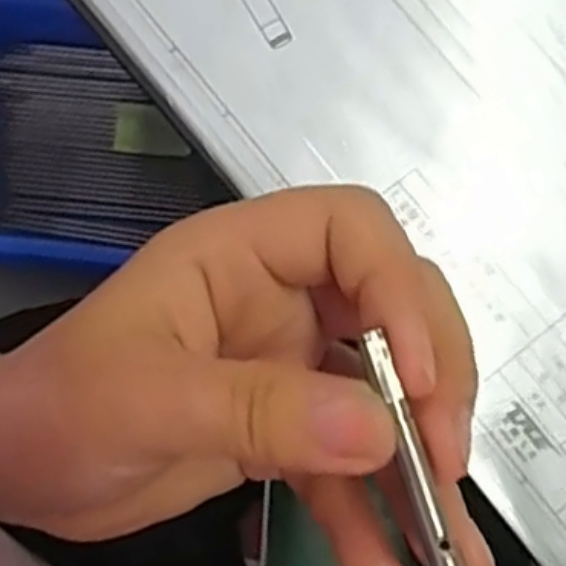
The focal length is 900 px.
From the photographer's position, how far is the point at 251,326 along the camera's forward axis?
0.20 metres

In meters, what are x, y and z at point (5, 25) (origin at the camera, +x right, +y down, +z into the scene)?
(-0.324, -0.301, 1.032)

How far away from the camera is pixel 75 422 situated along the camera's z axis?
0.588 feet

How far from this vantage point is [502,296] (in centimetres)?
23.1

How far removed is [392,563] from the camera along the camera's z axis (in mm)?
187

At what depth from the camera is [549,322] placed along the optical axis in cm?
23.0

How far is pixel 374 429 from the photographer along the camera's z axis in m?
0.17

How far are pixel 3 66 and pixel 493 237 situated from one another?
3.072 ft

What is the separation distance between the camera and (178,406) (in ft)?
0.57

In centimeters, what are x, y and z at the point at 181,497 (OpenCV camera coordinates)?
(-2.5, 5.2, 22.2)

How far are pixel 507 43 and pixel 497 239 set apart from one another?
0.05 m

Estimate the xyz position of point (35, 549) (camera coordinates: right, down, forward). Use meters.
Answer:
(-0.104, 0.111, 0.381)

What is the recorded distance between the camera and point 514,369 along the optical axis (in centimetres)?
22.8

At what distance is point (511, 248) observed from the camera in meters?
0.23

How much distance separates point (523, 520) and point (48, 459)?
11.5 centimetres

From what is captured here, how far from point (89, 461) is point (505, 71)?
5.82 inches
